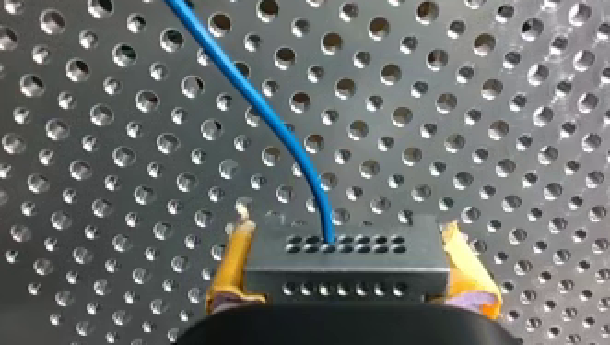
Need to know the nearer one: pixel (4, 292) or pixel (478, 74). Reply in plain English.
Pixel (478, 74), it seems.
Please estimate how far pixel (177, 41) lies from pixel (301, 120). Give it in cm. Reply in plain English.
About 6.0 centimetres apart.
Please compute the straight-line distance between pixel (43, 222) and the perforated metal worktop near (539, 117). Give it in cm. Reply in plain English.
It's about 23.1 centimetres.
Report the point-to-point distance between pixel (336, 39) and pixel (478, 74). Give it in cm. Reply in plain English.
I'd say 6.2 centimetres.
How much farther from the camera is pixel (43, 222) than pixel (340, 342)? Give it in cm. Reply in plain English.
That's about 18.0 centimetres.
